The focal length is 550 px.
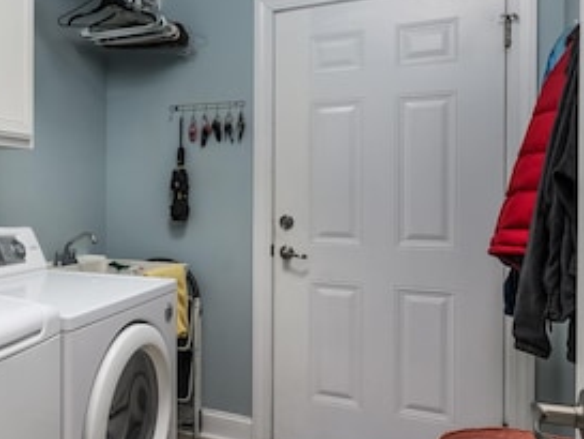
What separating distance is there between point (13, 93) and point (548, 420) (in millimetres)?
1643

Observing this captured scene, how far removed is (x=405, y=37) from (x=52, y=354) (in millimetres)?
2071

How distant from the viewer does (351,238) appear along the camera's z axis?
2.67 meters

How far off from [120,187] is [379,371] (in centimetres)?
155

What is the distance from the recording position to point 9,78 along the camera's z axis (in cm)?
164

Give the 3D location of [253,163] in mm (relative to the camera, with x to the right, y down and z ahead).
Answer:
(-213, -272, 2715)

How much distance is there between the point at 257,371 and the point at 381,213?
95 centimetres

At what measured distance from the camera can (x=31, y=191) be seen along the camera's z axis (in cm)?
225

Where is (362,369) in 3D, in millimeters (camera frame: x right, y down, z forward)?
(273, 674, 2694)

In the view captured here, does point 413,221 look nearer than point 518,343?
No

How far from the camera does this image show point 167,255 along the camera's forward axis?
9.30 feet

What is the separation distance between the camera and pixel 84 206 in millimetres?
2667

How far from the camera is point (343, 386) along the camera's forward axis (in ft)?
8.89

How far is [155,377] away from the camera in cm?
171

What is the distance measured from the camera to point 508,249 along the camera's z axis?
61.9 inches

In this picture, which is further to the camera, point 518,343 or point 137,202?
point 137,202

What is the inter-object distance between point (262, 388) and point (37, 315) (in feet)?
5.81

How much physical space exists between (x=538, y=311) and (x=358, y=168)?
1.36 metres

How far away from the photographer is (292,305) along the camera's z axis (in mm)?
2744

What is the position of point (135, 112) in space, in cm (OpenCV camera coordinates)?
(-84, -57, 282)
